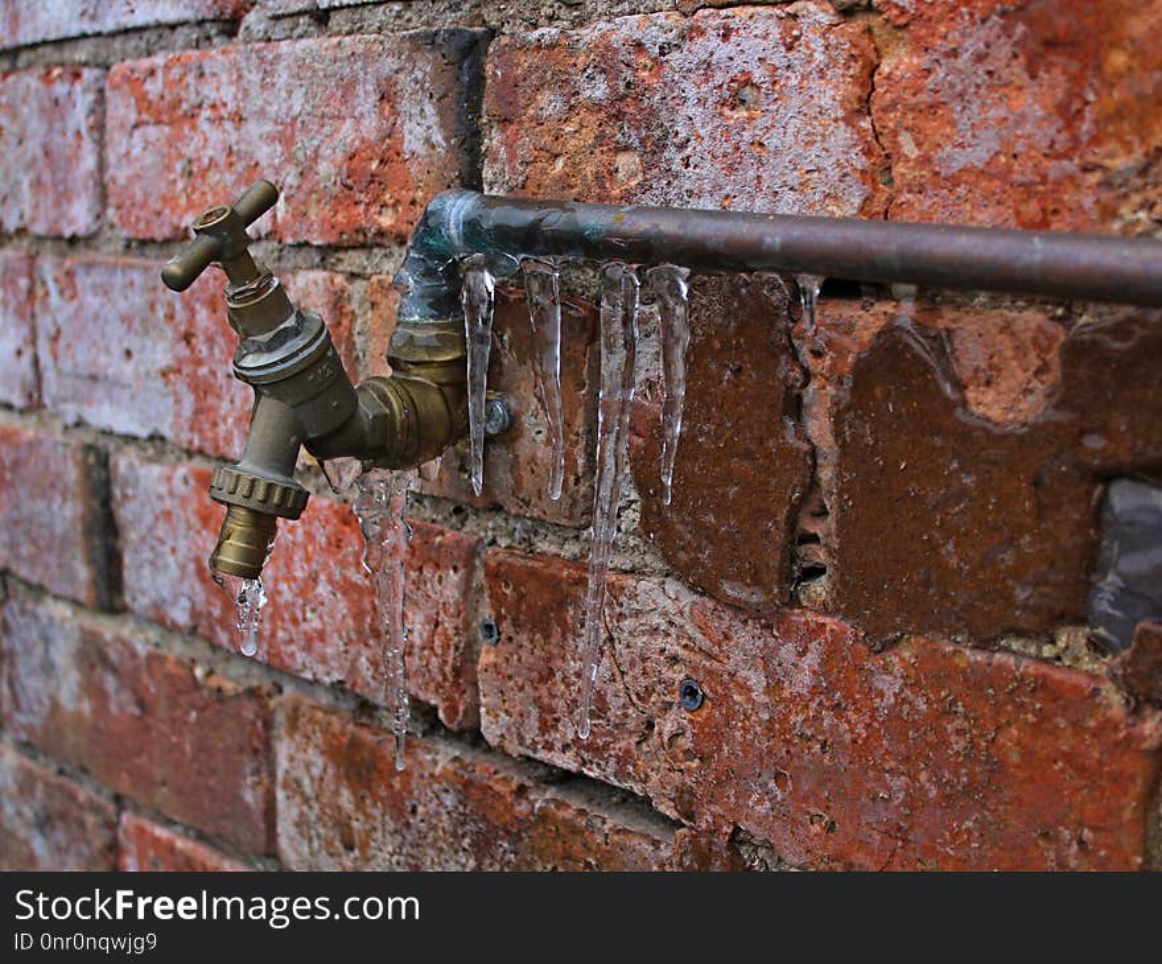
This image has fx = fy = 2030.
> The brass nut at [258, 493] or the icicle at [609, 454] bigger?
the icicle
> Distance of the brass nut at [258, 493] from the lens?
0.627 meters
> How far does the weathered brick at [440, 808] lie from the point of view of this shot?
0.767 meters
> Between the brass nut at [258, 493] and the weathered brick at [440, 808], how far is it?
0.191 meters
> What depth would a depth sensor at the camera report for the icicle at [609, 454]?
0.659 meters
